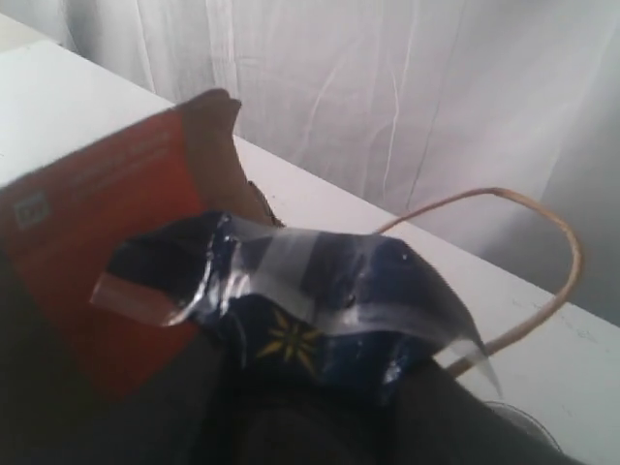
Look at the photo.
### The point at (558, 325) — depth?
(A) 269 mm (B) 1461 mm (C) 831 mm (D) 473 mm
(D) 473 mm

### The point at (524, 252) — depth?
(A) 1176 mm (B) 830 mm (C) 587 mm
(C) 587 mm

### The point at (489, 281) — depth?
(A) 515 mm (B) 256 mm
(A) 515 mm

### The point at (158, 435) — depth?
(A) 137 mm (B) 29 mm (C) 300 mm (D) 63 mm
(D) 63 mm

